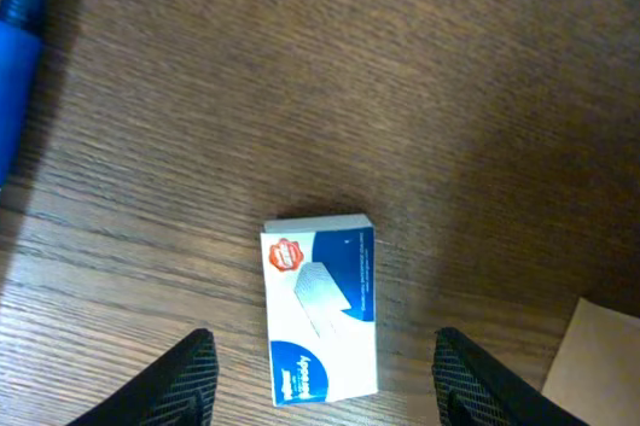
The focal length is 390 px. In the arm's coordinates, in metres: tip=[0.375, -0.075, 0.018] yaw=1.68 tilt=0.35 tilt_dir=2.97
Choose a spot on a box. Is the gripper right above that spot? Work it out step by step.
Box: at (318, 249)
Spot straight below the gripper: (321, 324)
Gap right in the picture ~ -0.001 m
Gap up in the picture ~ 0.022 m
Picture right, in the arm's axes = (cos(yaw), sin(yaw)) = (cos(1.68), sin(1.68)) = (-0.109, 0.994)
Picture up, in the arm's axes = (-sin(yaw), cos(yaw)) = (-0.994, -0.109)
Move = gap right * picture right + gap up * picture up = -0.001 * (-0.109, 0.994) + 0.022 * (-0.994, -0.109) = (-0.022, -0.003) m
Goal = tip + move = (0.375, -0.075) + (-0.022, -0.003) = (0.353, -0.078) m
Distance to move = sqrt((-0.022)**2 + (-0.003)**2) = 0.022 m
Lined up (within 0.02 m)? 0.022 >= 0.02, so no
